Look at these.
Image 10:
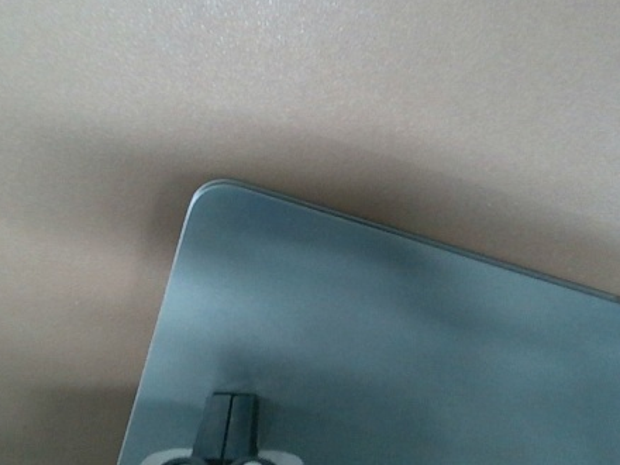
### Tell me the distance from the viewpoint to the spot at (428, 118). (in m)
0.154

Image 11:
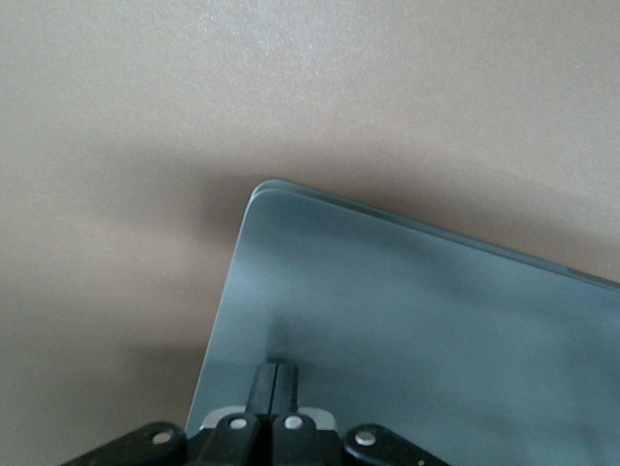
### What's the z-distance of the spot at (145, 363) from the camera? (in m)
0.182

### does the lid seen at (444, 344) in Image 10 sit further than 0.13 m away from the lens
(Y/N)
Y.

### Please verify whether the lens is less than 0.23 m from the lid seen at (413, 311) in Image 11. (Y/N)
Y.

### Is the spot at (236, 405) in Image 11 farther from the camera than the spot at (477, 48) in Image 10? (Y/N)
Y.

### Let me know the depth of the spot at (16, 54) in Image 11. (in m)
0.150

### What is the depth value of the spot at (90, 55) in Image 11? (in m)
0.151

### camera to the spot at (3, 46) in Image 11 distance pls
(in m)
0.149

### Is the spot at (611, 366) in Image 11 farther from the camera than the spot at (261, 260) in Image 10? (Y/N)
Y.

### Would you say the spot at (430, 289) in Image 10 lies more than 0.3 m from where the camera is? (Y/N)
N.

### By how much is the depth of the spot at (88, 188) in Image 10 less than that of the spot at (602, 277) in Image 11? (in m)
0.027

